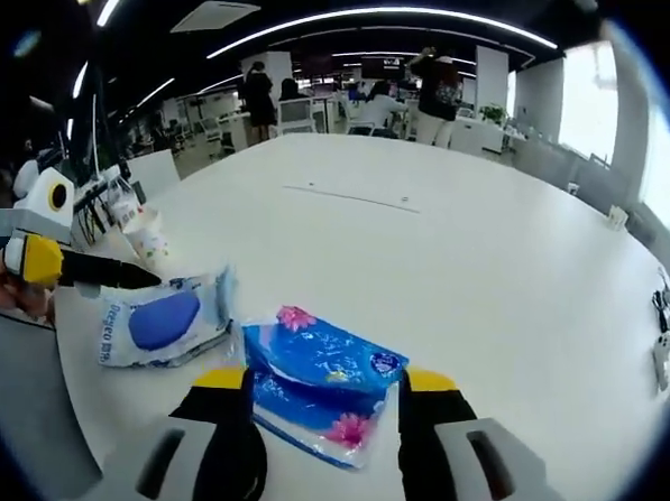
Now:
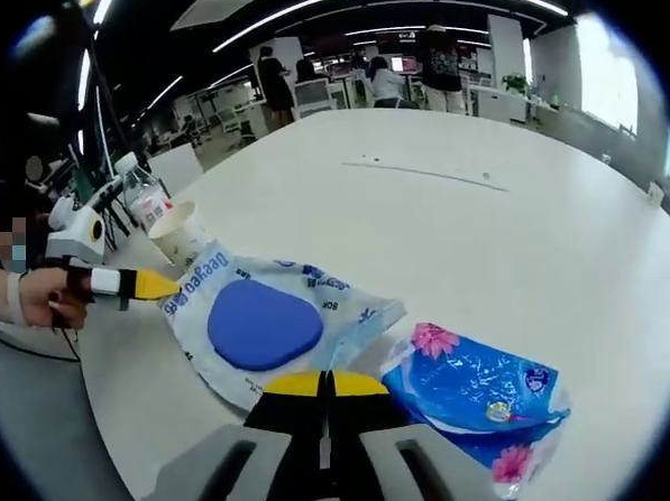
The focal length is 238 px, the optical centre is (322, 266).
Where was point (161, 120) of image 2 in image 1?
[147, 120]
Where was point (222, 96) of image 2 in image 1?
[209, 104]
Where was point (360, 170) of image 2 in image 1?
[295, 193]
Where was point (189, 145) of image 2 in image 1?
[169, 151]
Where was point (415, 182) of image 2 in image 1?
[336, 205]
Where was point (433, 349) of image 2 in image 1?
[295, 324]
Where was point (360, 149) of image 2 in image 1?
[304, 174]
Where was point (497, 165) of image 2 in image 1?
[425, 191]
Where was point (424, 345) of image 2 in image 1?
[288, 321]
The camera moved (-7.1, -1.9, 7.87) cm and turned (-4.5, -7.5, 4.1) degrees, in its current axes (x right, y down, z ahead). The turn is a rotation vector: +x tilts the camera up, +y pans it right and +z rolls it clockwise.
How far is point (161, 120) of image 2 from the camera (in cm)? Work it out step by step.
Match in image 1: (147, 120)
Lens distortion: too large to triangulate
Estimated depth ≈ 365.6 cm
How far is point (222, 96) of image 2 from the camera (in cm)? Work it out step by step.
Match in image 1: (209, 104)
Lens distortion: too large to triangulate
Estimated depth ≈ 394.1 cm
